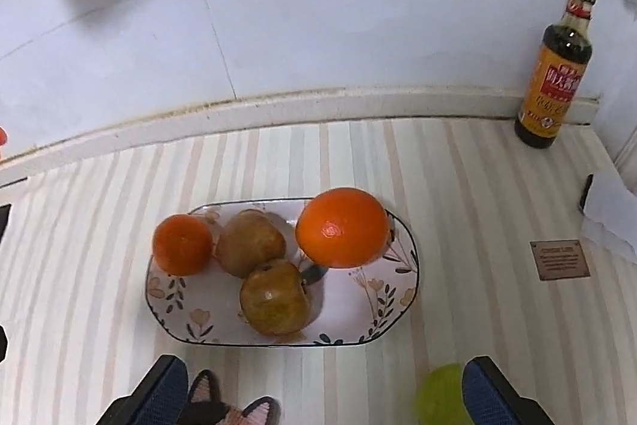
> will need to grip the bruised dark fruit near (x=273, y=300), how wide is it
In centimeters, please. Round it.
roughly 6 centimeters
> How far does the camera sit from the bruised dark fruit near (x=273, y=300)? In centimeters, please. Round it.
Approximately 30 centimeters.
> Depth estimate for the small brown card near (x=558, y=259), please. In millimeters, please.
Depth: 362 millimeters.
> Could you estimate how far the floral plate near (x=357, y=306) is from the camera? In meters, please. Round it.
About 0.35 meters.
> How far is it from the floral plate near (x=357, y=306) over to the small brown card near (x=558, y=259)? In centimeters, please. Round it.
It's about 24 centimeters.
